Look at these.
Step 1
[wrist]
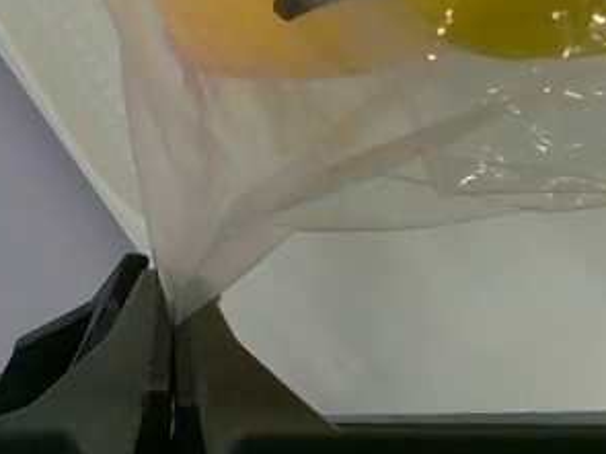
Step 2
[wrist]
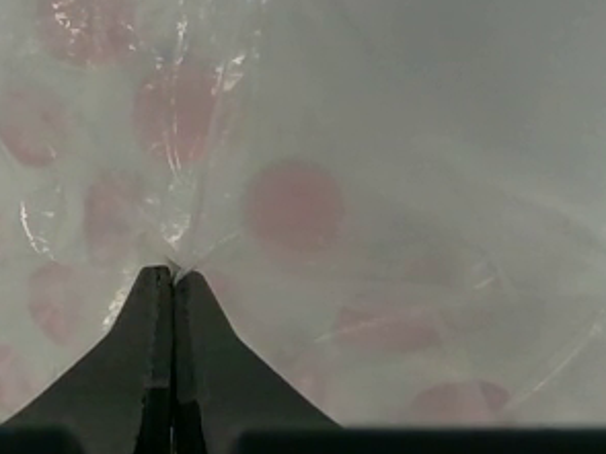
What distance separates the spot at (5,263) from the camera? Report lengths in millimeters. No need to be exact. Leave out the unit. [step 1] 818
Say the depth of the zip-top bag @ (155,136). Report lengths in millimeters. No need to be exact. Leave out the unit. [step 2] 216
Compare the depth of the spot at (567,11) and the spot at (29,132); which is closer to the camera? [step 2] spot at (567,11)
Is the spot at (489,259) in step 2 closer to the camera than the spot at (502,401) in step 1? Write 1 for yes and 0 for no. 1
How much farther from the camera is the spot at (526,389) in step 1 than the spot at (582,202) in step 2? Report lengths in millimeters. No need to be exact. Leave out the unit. 228
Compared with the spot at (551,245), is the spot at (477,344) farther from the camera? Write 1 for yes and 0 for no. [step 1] 1
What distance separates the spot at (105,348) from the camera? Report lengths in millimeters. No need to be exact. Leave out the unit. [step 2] 103
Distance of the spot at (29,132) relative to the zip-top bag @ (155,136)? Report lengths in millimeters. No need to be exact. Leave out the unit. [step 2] 42
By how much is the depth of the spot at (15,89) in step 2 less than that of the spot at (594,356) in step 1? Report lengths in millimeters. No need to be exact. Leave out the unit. 130
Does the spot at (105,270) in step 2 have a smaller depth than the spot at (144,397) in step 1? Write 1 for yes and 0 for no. 0
